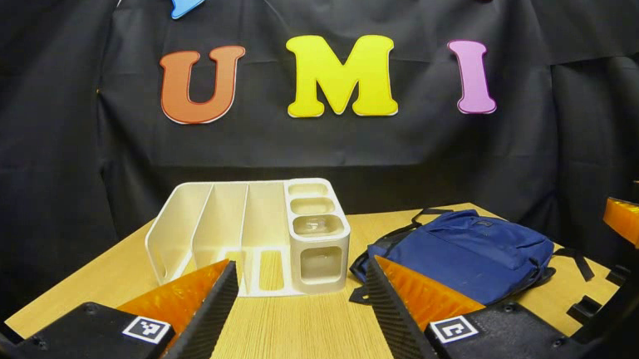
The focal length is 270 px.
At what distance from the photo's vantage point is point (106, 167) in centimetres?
68.9

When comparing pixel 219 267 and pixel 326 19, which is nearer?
pixel 219 267

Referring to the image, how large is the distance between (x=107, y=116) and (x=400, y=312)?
996 millimetres

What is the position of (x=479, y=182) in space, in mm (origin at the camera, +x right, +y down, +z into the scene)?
(568, 26, 808)

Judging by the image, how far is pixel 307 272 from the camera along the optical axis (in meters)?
0.395

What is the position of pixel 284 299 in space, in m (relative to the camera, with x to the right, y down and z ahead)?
(-0.053, 0.225, 0.388)

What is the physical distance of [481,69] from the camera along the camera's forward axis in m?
0.687

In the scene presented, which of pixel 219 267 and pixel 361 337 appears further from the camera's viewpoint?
pixel 361 337

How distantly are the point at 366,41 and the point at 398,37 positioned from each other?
11.7 cm

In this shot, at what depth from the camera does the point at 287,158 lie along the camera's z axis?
0.766 metres

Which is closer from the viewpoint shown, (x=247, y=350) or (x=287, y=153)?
(x=247, y=350)

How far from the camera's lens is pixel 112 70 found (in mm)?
626

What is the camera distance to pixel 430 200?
2.742 ft

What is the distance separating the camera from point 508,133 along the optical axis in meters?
0.721

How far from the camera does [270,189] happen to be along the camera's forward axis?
555mm

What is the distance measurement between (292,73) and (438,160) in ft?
1.814

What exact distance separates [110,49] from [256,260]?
95.1 cm
